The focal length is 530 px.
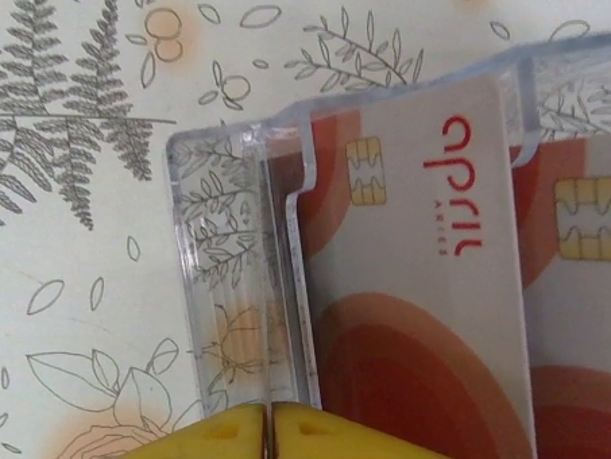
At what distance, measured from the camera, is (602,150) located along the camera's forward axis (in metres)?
0.064

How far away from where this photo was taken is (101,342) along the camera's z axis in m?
0.135

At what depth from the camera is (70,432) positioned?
0.136 meters

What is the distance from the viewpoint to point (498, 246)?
0.068 meters

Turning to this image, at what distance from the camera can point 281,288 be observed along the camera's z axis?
0.125 meters

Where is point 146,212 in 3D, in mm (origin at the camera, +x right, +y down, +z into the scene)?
(-41, -4, 134)

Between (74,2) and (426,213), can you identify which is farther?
(74,2)

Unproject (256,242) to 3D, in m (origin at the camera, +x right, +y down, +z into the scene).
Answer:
(-0.013, 0.003, 0.135)

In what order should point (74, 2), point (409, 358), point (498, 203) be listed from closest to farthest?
point (498, 203) → point (409, 358) → point (74, 2)

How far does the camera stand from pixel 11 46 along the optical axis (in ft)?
0.413

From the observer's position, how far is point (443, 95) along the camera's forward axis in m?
0.071

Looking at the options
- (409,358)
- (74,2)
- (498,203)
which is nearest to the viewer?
(498,203)

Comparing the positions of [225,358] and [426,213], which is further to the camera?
[225,358]

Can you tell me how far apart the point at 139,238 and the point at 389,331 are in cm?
7.3

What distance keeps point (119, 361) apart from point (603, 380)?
0.111 meters

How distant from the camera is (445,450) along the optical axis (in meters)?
0.085

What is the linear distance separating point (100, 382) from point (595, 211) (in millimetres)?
122

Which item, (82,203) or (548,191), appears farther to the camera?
(82,203)

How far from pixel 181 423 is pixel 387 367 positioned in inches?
2.83

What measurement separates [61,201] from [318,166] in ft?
0.236

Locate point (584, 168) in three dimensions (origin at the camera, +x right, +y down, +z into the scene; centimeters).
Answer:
(3.4, -0.7, 6.6)

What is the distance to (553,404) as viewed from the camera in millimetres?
75

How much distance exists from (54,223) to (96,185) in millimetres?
15
